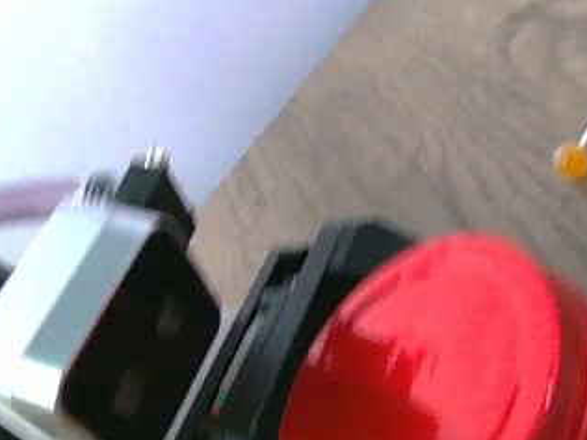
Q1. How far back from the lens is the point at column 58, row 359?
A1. roughly 12.1 centimeters

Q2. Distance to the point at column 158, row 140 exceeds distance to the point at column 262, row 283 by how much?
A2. roughly 46.9 centimeters

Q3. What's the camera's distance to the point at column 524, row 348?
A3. roughly 10.9 centimeters

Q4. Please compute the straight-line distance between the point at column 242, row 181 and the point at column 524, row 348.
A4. roughly 50.0 centimeters

